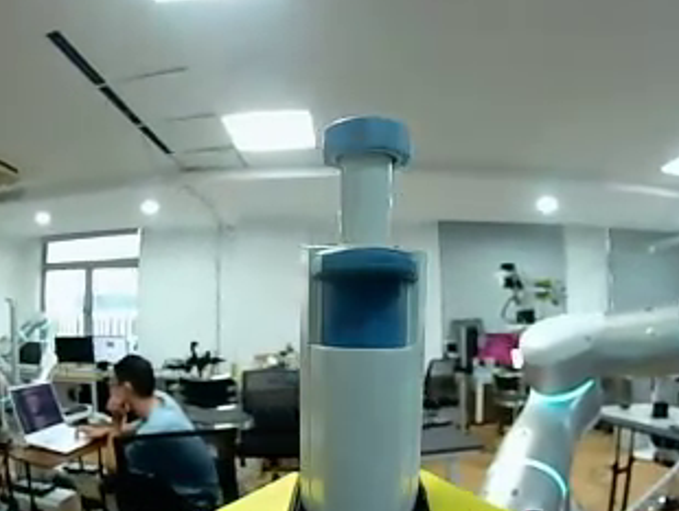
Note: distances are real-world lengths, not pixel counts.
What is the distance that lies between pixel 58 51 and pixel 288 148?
1.988 metres

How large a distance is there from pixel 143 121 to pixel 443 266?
12.660 ft

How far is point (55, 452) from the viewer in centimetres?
154.6

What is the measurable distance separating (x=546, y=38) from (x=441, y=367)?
12.235ft

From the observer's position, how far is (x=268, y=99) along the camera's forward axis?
2.773 metres

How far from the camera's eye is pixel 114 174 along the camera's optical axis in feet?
12.598

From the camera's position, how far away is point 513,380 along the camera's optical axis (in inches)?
168.60

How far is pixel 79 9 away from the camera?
1642 millimetres

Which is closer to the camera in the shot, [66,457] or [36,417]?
[66,457]

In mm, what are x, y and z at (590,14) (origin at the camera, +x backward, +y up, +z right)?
(-1743, 1168, 1148)

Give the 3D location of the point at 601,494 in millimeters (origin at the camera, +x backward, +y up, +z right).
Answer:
(-2646, -1685, 1896)

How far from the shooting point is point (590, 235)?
5.593 meters

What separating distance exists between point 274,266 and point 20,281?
3618 mm

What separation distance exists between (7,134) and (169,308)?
10.316 feet

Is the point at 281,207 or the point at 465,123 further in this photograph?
the point at 281,207

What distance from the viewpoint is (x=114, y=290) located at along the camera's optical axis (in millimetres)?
5484

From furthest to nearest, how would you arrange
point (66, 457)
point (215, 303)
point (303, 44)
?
point (215, 303)
point (303, 44)
point (66, 457)

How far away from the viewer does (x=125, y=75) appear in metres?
2.273

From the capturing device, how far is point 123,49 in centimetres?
203.3

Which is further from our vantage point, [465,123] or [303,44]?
[465,123]

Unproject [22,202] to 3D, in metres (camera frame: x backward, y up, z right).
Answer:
(-3.815, 0.600, -3.121)

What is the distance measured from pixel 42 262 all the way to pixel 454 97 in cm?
576.6

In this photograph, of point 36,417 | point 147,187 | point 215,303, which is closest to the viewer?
point 36,417
